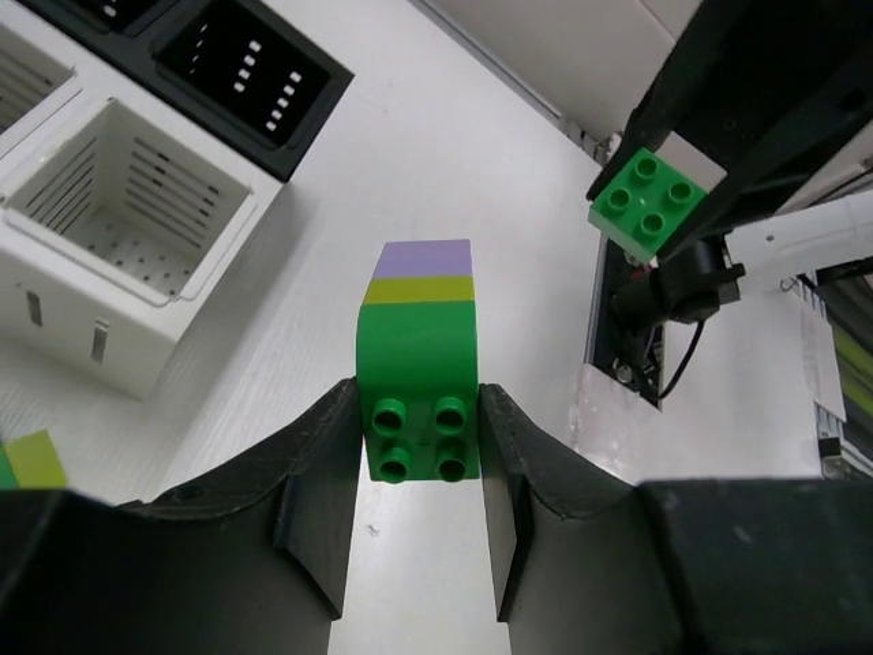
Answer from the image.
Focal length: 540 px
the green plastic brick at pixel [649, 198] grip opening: 31 millimetres
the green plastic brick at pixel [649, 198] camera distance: 206 millimetres
